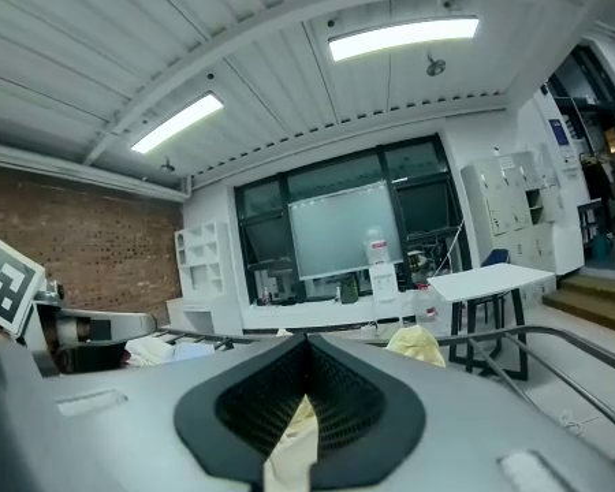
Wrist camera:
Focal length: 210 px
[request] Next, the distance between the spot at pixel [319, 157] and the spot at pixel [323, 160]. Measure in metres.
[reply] Approx. 0.16 m.
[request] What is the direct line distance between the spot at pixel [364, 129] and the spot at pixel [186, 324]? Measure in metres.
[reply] Approx. 3.86 m.
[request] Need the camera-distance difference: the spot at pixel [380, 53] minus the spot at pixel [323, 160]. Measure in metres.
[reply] Approx. -1.75 m.
